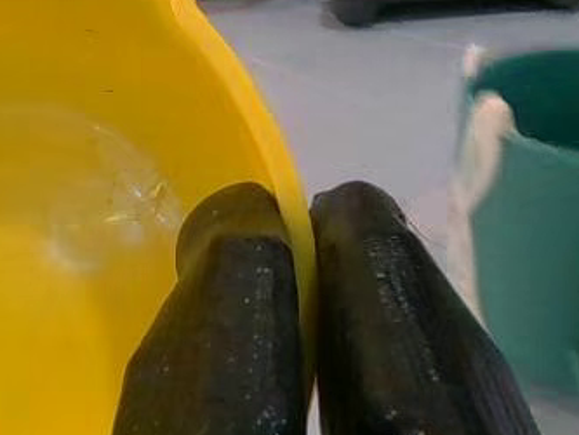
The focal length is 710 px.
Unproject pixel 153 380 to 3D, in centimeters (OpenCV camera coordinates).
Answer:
(-1.2, 1.4, 6.1)

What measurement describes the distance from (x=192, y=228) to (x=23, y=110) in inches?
2.88

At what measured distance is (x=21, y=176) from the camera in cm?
13.8

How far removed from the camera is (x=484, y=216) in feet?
0.666

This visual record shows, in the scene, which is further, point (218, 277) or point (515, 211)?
point (515, 211)

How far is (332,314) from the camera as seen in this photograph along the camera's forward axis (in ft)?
0.233

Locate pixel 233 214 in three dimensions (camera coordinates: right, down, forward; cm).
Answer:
(-0.6, 0.0, 8.0)

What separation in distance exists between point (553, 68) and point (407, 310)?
19.0cm

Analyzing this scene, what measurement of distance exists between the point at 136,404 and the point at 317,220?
0.031 metres

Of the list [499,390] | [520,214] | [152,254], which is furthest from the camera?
[520,214]

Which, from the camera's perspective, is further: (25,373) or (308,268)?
(25,373)

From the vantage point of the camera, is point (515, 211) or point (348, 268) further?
point (515, 211)

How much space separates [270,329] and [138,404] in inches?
0.52

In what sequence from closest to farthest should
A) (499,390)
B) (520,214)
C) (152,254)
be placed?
1. (499,390)
2. (152,254)
3. (520,214)

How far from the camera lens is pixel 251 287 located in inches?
2.62

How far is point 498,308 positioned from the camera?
0.216 metres

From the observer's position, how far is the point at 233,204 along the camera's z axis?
0.268ft

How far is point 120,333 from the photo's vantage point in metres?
0.131

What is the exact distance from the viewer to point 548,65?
0.230 meters

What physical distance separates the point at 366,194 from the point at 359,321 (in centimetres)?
2.0

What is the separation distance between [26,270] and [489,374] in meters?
0.102

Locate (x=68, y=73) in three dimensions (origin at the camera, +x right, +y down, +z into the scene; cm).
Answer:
(-4.3, -2.8, 13.3)

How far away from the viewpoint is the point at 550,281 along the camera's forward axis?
0.198m
